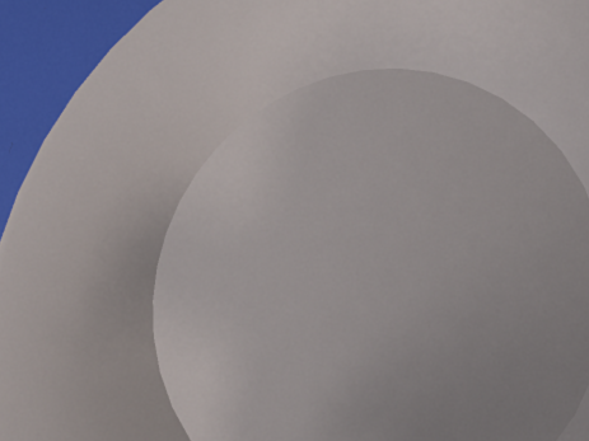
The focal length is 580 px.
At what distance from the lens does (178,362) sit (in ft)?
0.390

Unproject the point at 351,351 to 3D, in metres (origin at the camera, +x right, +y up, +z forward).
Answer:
(0.010, -0.023, 0.106)

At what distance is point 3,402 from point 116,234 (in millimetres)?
39

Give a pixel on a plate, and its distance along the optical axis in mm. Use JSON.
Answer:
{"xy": [396, 238], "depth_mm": 109}

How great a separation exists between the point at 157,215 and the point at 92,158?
0.82 inches

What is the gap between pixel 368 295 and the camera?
0.108 meters

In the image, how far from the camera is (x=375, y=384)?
10.2 centimetres

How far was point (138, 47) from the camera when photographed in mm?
137

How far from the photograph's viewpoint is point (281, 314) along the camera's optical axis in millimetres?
113

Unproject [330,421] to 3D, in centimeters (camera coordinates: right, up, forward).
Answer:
(0.6, -3.5, 10.3)

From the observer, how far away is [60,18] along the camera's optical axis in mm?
180

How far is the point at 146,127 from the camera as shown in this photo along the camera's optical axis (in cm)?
13.4

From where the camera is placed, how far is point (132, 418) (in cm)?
11.5
